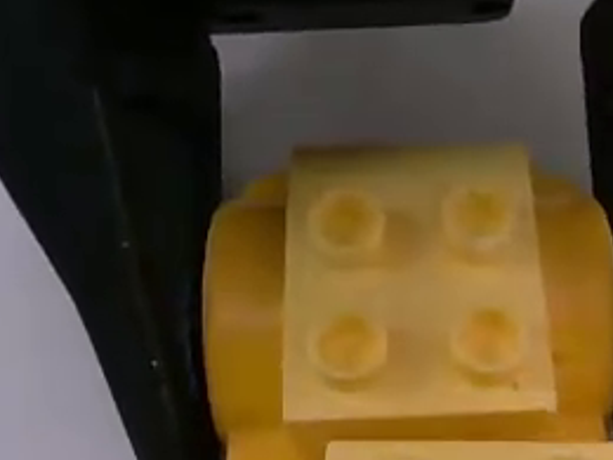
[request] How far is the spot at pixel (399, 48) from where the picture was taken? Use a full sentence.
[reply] Seen from the camera, the spot at pixel (399, 48) lies at a depth of 0.184 metres.
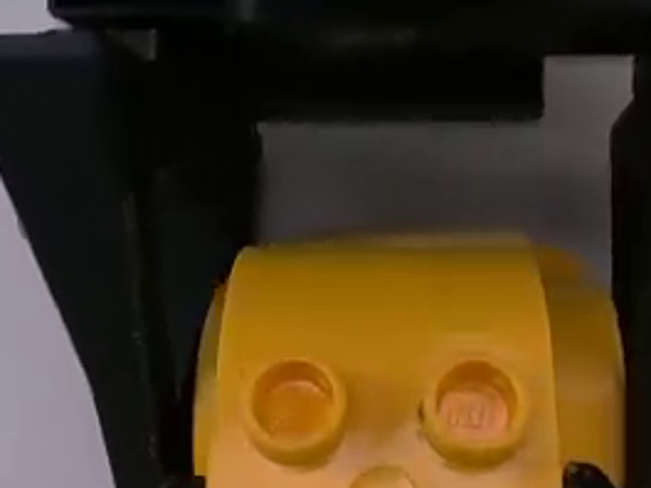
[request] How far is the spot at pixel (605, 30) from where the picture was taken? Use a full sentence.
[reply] Seen from the camera, the spot at pixel (605, 30) lies at a depth of 0.103 metres.
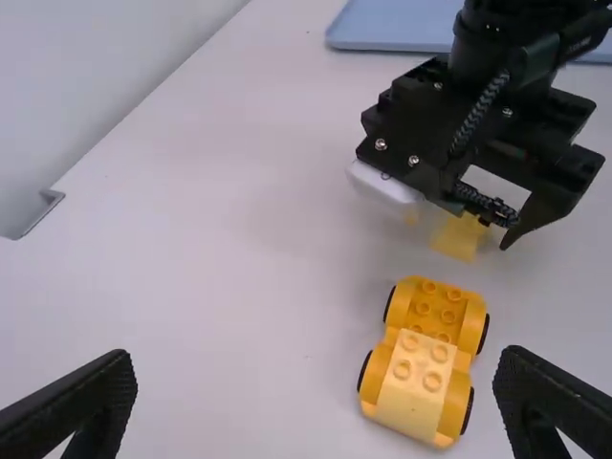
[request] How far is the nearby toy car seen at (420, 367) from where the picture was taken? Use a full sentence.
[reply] Seen from the camera, the nearby toy car seen at (420, 367) lies at a depth of 0.197 metres.
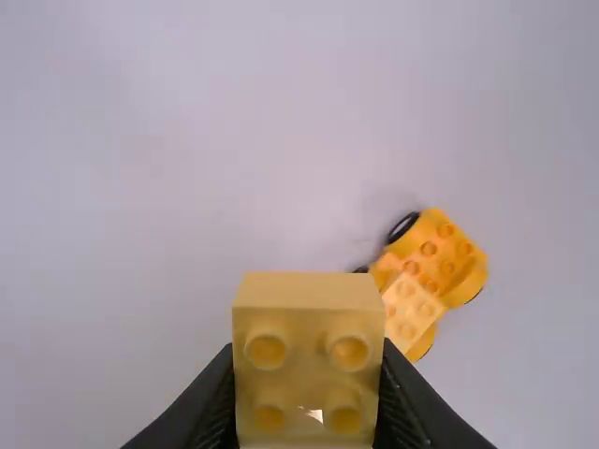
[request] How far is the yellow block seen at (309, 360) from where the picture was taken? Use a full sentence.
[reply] Seen from the camera, the yellow block seen at (309, 360) lies at a depth of 0.080 metres.
